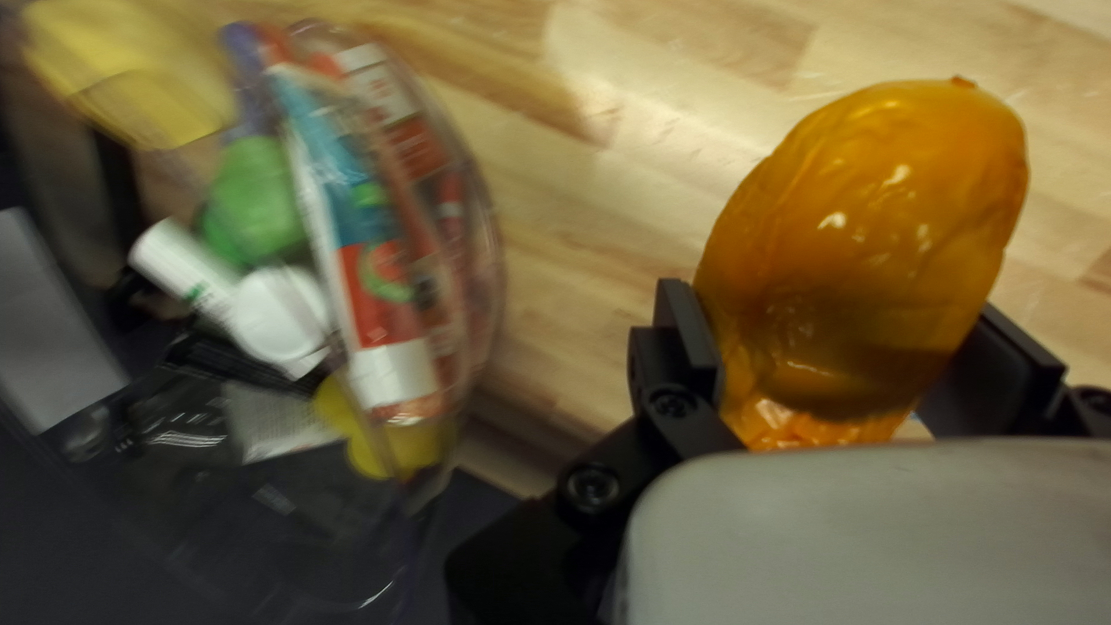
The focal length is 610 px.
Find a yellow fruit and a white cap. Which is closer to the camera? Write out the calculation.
Yellow fruit: at (865, 224), depth ≈ 11.5 cm
White cap: at (279, 315), depth ≈ 30.4 cm
Compare the depths: 11.5 < 30.4
Closer to the camera: yellow fruit
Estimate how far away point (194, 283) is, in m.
0.35
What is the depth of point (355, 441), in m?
0.42
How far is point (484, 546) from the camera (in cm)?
9.2
